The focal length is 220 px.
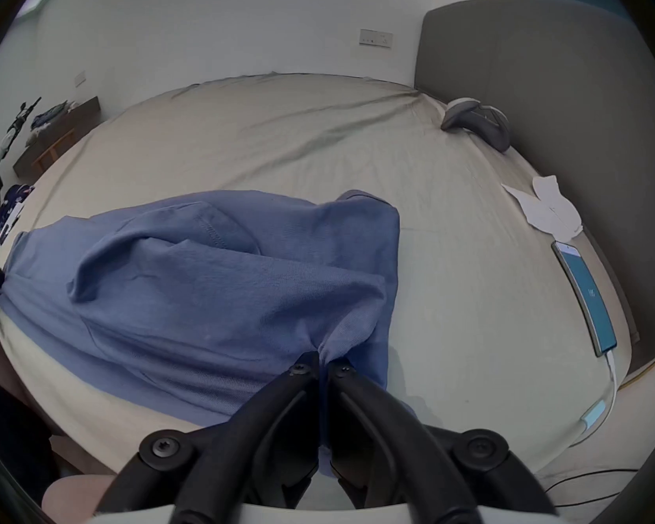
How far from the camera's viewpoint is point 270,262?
125mm

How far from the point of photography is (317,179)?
221mm

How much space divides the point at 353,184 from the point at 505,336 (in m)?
0.193

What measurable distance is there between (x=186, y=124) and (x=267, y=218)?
45.4cm

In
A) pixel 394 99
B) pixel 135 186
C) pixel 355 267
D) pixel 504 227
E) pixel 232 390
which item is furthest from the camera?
pixel 394 99

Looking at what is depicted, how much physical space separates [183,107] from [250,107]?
33.6 centimetres

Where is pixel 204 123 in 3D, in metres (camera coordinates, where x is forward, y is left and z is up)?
(0.367, 0.260, 0.293)

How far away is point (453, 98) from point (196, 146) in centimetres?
86.6

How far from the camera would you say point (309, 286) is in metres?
0.118

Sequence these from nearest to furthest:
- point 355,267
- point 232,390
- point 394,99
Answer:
point 232,390 < point 355,267 < point 394,99

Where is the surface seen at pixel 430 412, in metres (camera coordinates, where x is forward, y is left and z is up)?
(0.099, -0.058, -0.085)

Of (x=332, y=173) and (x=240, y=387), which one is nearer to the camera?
(x=240, y=387)

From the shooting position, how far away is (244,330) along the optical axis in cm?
11.3

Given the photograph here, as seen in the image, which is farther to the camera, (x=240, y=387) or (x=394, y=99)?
(x=394, y=99)

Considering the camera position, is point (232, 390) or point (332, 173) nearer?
point (232, 390)

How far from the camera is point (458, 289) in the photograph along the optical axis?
0.149 m

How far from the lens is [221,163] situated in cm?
24.5

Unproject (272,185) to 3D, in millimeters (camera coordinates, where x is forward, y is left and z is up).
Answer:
(212, 56, 77)

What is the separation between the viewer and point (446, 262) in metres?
0.164

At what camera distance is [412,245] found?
0.568ft

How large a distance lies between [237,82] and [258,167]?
1000 millimetres

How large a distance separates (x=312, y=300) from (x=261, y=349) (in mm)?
39

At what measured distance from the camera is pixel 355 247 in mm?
149
